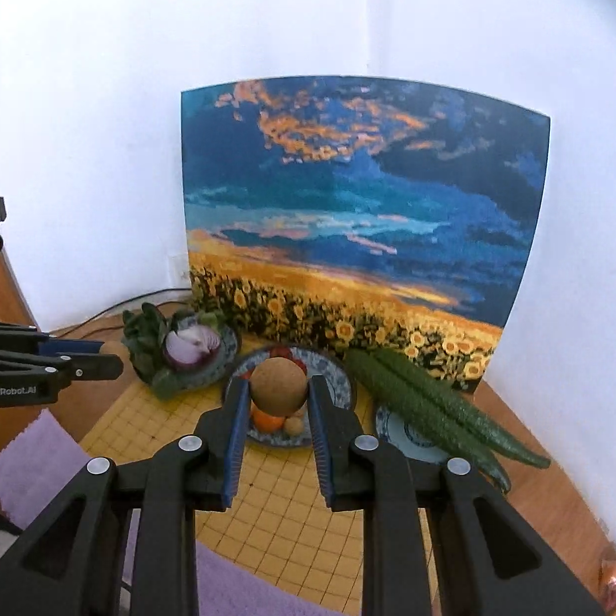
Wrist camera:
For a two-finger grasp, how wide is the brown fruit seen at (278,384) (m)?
Close to 0.023m.
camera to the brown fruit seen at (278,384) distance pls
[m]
Its depth is about 0.113m.
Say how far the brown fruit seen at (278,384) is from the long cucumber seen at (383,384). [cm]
Close to 27.5cm.
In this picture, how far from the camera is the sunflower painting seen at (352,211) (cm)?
The camera is 35.0cm from the sunflower painting seen at (352,211).
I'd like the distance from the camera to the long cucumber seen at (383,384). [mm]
The camera is 349mm from the long cucumber seen at (383,384).
